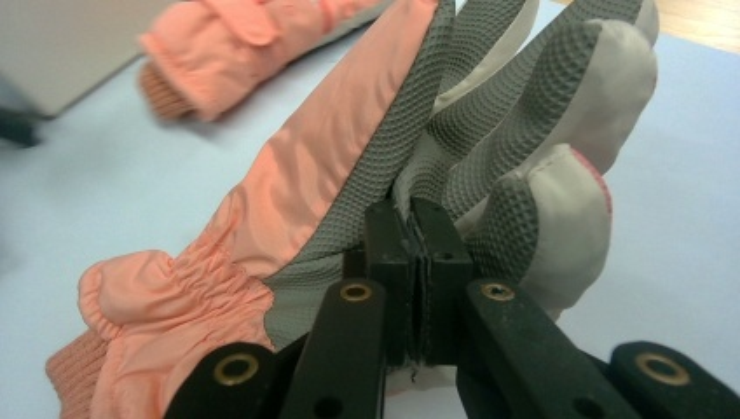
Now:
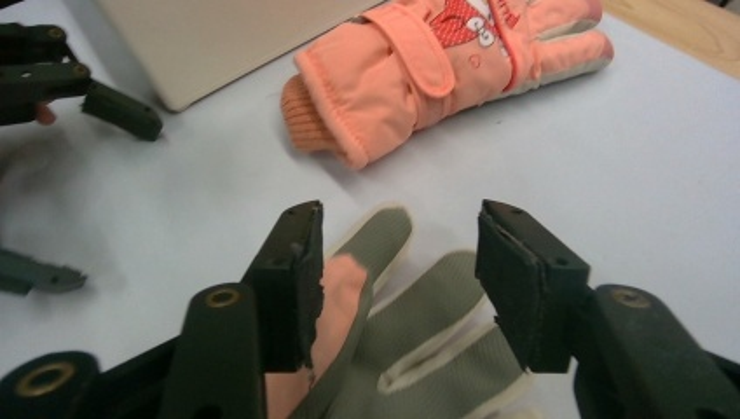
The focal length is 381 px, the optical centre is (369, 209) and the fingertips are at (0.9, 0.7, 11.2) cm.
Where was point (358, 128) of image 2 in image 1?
[200, 83]
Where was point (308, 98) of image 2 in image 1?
[156, 71]
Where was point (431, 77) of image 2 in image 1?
[254, 30]
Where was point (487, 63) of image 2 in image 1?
[301, 11]
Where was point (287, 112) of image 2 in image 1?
[146, 90]
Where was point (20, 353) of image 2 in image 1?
out of view
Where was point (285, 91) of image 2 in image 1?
[140, 73]
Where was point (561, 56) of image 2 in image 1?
out of view
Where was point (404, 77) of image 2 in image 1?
[231, 35]
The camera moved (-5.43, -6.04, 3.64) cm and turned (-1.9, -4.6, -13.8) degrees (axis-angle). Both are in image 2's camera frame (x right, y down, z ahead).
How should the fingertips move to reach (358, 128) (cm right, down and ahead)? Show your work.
Same point in image 1: (200, 83)
Lens distortion: small
Corrected for the turn = (200, 83) rotated by (1.9, 4.6, 13.8) degrees = (269, 40)
Shift in x = 269 - 358 = -89 px
Pixels from centre = 269 - 369 = -100 px
Depth = (focal length * move right - pixels from centre * move ahead) / shift = (381 * (-5.43) - (-100) * 3.64) / (-89) = (-2068.83 - (-364)) / (-89) = -1704.83 / (-89) = 19.2 cm
Right of the camera = (x - centre x) * depth / focal length = (358 - 369) * 19.2 / 381 = -0.6 cm
Down from the camera = (y - centre y) * depth / focal length = (128 - 209) * 19.2 / 381 = -4.1 cm
From the fingertips = (right, down, depth) - fingertips = (-0.6, -4.1, 19.2) - (0.9, 0.7, 11.2) = (-1.5, -4.8, 8.0) cm
Would closing now pinch that exact spot? no
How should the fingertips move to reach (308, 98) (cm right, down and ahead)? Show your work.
Same point in image 1: (156, 71)
Lens distortion: small
Corrected for the turn = (156, 71) rotated by (1.9, 4.6, 13.8) degrees = (230, 20)
Shift in x = 230 - 308 = -78 px
Pixels from centre = 230 - 369 = -139 px
Depth = (focal length * move right - pixels from centre * move ahead) / shift = (381 * (-5.43) - (-139) * 3.64) / (-78) = (-2068.83 - (-505.96)) / (-78) = -1562.87 / (-78) = 20.0 cm
Right of the camera = (x - centre x) * depth / focal length = (308 - 369) * 20.0 / 381 = -3.2 cm
Down from the camera = (y - centre y) * depth / focal length = (98 - 209) * 20.0 / 381 = -5.8 cm
From the fingertips = (right, down, depth) - fingertips = (-3.2, -5.8, 20.0) - (0.9, 0.7, 11.2) = (-4.1, -6.5, 8.8) cm
Would closing now pinch that exact spot? no
